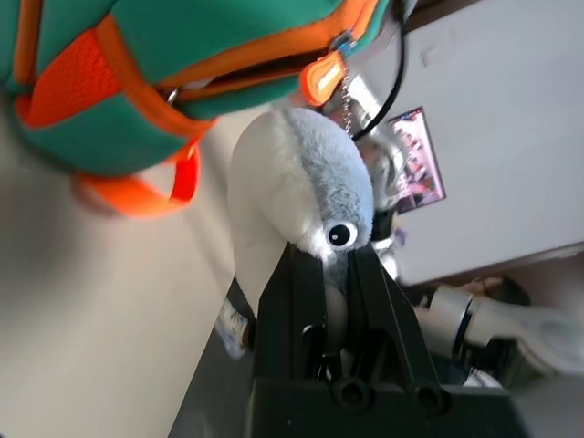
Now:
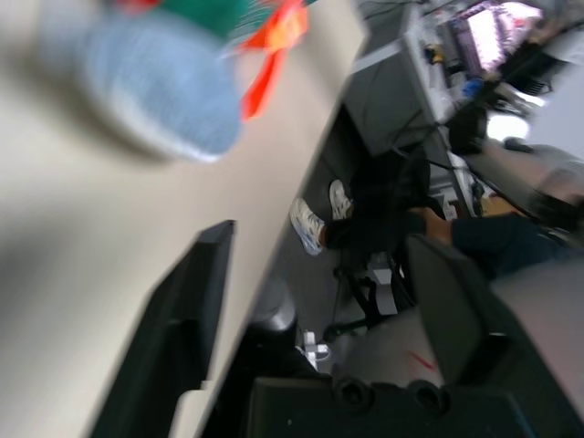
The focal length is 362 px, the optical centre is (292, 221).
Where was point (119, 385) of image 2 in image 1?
on the gripper
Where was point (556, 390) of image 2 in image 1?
on the gripper
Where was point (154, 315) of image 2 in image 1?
on the gripper
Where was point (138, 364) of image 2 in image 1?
on the gripper
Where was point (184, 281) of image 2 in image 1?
on the gripper
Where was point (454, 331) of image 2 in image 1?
on the gripper
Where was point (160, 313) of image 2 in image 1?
on the gripper
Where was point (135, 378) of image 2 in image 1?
on the gripper
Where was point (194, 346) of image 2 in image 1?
on the gripper
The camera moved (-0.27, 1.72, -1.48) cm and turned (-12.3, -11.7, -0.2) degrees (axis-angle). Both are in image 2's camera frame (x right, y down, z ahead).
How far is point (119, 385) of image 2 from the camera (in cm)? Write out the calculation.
Same point in image 1: it moves with the camera, so can't triangulate
Depth by eye ≈ 6.3 cm
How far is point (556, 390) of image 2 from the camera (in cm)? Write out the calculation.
Same point in image 1: it moves with the camera, so can't triangulate
Depth by eye ≈ 6.8 cm
